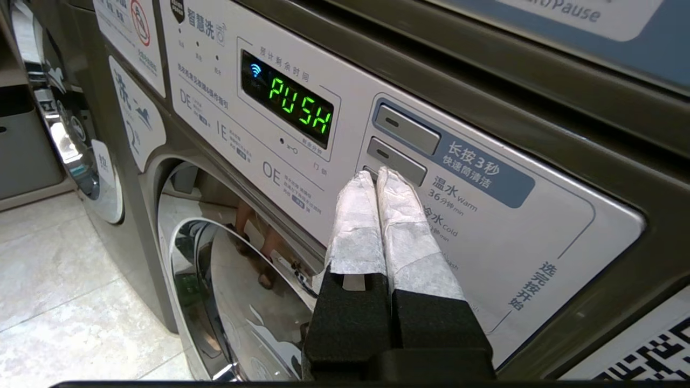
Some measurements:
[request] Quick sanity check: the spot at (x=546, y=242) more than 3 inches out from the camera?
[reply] Yes
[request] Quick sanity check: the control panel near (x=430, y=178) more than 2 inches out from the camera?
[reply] Yes
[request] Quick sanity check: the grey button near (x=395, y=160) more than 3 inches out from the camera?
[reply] Yes
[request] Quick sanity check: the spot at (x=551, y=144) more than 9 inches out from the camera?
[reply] No
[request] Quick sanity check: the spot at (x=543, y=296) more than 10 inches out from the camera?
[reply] No
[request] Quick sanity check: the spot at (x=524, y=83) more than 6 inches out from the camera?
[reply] No
